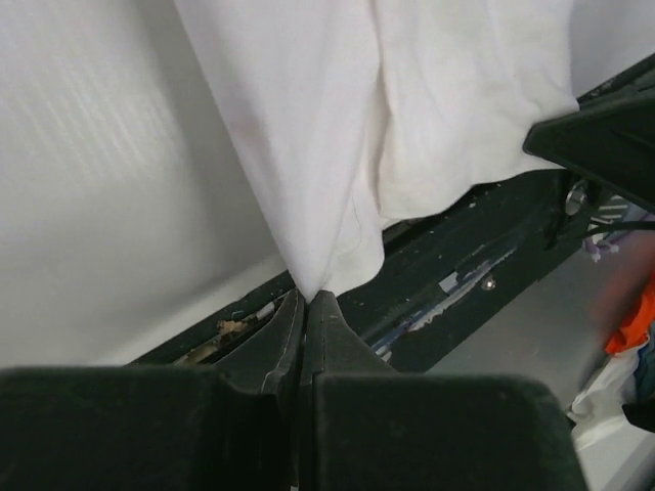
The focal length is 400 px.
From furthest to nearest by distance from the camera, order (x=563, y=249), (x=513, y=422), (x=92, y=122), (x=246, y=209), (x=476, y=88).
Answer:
(x=563, y=249)
(x=476, y=88)
(x=246, y=209)
(x=92, y=122)
(x=513, y=422)

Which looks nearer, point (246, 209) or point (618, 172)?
point (246, 209)

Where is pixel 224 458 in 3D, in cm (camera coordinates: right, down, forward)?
(-1.1, 2.1, 4.1)

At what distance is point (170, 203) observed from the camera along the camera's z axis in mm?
136

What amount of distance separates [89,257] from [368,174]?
0.347 ft

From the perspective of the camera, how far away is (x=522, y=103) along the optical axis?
0.194 m

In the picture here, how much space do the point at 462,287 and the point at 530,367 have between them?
0.766ft

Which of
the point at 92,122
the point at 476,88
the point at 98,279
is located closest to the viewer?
the point at 92,122

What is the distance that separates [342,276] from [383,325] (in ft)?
0.326

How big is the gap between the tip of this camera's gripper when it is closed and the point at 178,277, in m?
0.051

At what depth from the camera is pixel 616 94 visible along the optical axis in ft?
0.615

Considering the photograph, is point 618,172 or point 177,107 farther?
point 618,172

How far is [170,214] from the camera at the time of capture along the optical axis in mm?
137

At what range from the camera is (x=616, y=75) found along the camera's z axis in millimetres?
273

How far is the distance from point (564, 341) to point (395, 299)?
0.338m

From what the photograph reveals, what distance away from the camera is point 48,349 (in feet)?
0.435

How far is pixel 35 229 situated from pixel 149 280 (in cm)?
3.9

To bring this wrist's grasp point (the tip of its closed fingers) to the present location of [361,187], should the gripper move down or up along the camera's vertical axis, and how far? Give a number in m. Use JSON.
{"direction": "up", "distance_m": 0.044}

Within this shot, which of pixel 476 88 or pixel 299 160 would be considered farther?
pixel 476 88

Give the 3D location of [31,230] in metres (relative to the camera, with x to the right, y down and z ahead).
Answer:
(-0.087, -0.006, 0.115)

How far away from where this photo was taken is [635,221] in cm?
39.9

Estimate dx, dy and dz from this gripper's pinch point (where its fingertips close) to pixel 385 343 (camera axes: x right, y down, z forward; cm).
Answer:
(4.1, 3.9, 10.0)

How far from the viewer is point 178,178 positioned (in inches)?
5.26

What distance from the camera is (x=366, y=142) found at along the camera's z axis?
158 mm

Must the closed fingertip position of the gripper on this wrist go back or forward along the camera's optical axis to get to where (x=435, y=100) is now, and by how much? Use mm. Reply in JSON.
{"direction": "forward", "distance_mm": 24}

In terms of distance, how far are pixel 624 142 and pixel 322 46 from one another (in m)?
0.149

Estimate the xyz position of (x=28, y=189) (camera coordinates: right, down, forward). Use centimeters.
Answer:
(-8.4, -1.7, 11.1)
